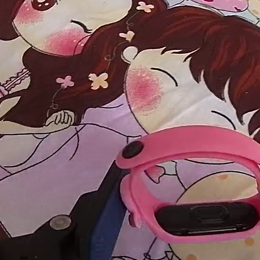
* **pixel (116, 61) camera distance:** 19 cm
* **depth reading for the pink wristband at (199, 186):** 16 cm
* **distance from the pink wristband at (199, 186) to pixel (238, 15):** 16 cm
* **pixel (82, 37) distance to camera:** 19 cm
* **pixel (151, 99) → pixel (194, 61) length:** 5 cm
